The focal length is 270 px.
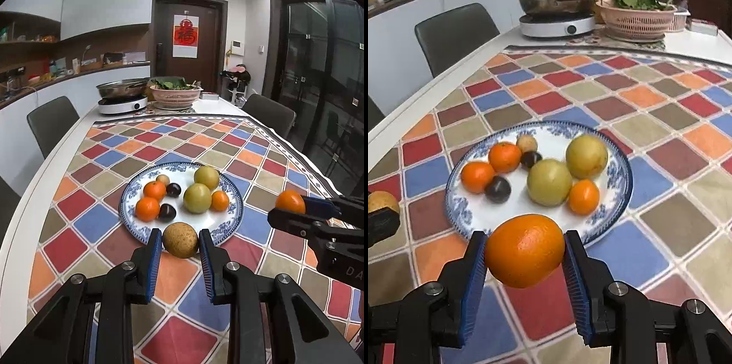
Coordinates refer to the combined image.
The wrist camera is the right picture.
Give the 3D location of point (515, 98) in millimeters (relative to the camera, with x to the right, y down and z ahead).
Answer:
(-62, -152, 472)

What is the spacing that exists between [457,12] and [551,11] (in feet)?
1.381

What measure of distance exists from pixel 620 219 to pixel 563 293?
0.098 metres

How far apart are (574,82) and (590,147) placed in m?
0.261

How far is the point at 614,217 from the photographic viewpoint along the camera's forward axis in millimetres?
254

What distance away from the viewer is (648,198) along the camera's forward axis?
28.4cm

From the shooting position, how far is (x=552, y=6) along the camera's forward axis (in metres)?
0.652

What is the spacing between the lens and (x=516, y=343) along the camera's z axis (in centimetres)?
18.9

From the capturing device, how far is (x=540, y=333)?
195 millimetres

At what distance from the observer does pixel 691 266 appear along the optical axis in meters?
0.220

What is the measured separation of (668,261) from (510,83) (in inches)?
17.81

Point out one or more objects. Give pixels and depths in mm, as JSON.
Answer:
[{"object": "plate", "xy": [625, 191], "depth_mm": 276}]

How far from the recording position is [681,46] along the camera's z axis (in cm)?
64.2

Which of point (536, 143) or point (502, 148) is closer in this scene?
point (502, 148)

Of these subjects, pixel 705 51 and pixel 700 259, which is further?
pixel 705 51

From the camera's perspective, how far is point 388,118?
49.0 cm

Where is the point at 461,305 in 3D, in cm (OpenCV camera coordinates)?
(-2.5, 3.7, 6.9)

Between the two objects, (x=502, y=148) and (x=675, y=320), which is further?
(x=502, y=148)
